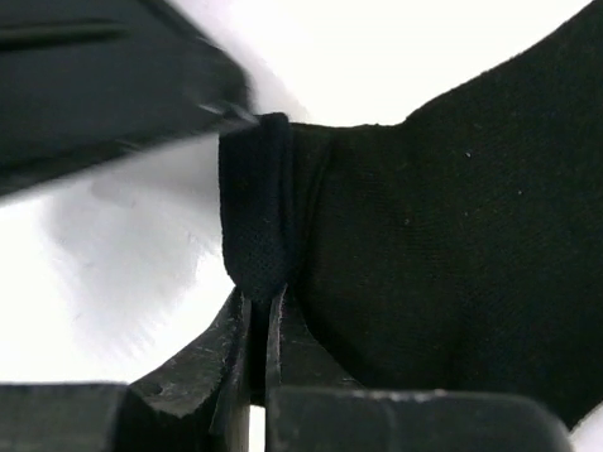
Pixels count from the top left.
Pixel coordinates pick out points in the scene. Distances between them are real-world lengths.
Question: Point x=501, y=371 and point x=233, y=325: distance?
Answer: They're about 7.2 centimetres apart.

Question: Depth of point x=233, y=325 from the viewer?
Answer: About 10.8 centimetres.

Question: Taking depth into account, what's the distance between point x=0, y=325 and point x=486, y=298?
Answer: Best guess: 17.8 centimetres.

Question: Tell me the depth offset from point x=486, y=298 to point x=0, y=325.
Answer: by 5.8 centimetres

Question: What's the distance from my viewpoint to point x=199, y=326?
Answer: The depth is 16.3 centimetres.

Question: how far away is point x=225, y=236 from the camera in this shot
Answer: The camera is 14.6 centimetres from point x=225, y=236.

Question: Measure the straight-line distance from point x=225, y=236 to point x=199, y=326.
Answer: Just about 3.7 centimetres.

